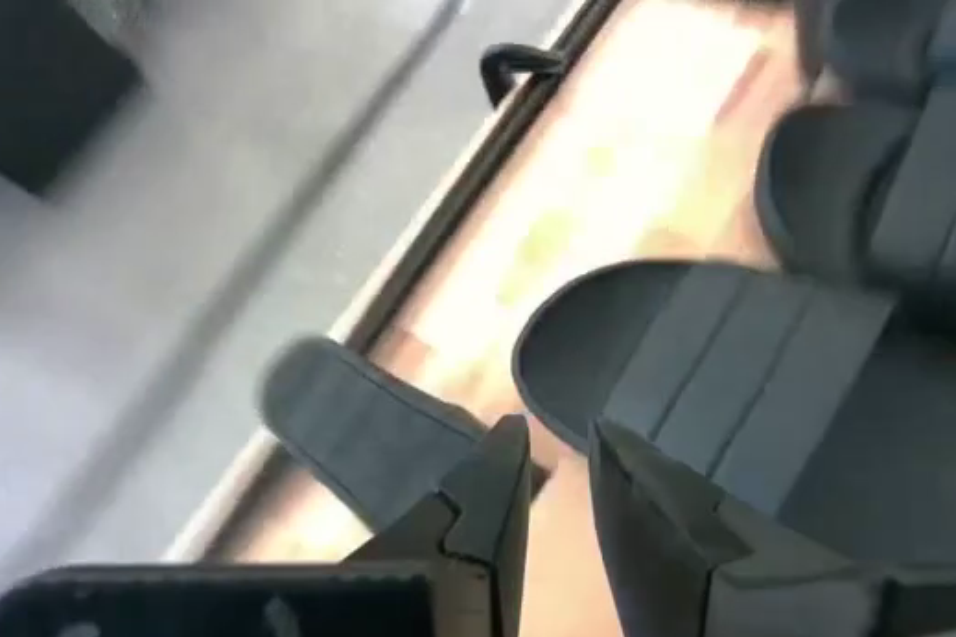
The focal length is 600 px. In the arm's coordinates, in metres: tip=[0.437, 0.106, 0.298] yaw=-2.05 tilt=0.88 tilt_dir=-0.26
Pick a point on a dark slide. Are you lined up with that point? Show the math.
Dark slide: at (923, 203)
Going straight down, the gripper lands at: (647, 595)
Gap right in the picture ≈ 0.117 m
Gap up in the picture ≈ 0.105 m
Picture right, in the arm's axes = (cos(yaw), sin(yaw)) = (cos(-2.05), sin(-2.05)) = (-0.461, -0.887)
Picture up, in the arm's axes = (-sin(yaw), cos(yaw)) = (0.887, -0.461)
Move = gap right * picture right + gap up * picture up = 0.117 * (-0.461, -0.887) + 0.105 * (0.887, -0.461) = (0.039, -0.152) m
Target = tip + move = (0.437, 0.106) + (0.039, -0.152) = (0.476, -0.046) m
Distance to move = sqrt(0.039^2 + (-0.152)^2) = 0.157 m
Lined up (within 0.02 m)? 0.157 >= 0.02, so no
